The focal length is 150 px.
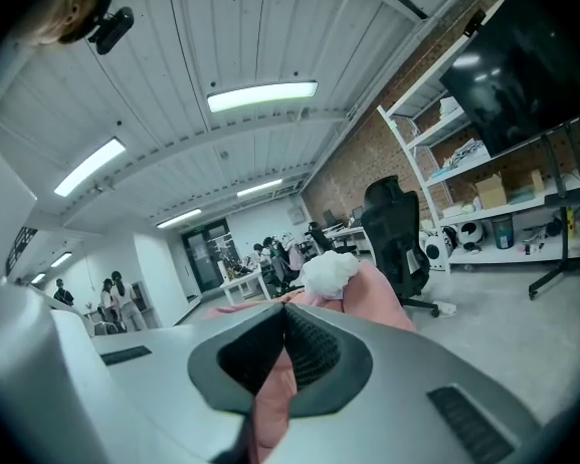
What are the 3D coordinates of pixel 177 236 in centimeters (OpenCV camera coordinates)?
(-362.7, 14.7, 423.2)

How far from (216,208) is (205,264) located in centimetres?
174.1

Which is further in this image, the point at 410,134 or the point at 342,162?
the point at 342,162

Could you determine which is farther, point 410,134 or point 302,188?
point 302,188

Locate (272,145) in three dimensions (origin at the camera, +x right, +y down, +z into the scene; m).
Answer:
(-0.335, -1.729, 2.767)

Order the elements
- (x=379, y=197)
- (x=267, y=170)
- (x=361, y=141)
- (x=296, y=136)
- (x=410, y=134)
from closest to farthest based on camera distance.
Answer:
1. (x=379, y=197)
2. (x=410, y=134)
3. (x=361, y=141)
4. (x=296, y=136)
5. (x=267, y=170)

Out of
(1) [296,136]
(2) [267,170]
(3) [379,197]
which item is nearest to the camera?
(3) [379,197]

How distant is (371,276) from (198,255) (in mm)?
4892

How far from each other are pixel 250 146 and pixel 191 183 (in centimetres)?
150.8

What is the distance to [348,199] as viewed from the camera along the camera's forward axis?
10.970ft

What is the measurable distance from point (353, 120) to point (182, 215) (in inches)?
157.75

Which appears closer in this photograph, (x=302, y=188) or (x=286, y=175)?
(x=286, y=175)

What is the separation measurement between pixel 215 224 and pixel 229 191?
1259 mm

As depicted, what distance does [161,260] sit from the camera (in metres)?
3.233

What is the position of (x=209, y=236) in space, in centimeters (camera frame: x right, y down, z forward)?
(-244.7, 13.9, 430.0)

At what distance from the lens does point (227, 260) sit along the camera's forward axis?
2.017m

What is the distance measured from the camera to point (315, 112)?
2190mm

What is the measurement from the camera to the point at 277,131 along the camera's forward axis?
7.899 ft

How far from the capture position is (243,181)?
375.1 centimetres

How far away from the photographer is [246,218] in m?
4.459

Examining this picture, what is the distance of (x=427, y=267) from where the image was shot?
33.73 inches

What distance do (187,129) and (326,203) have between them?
3662 millimetres

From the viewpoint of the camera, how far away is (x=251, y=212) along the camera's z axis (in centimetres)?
451.2
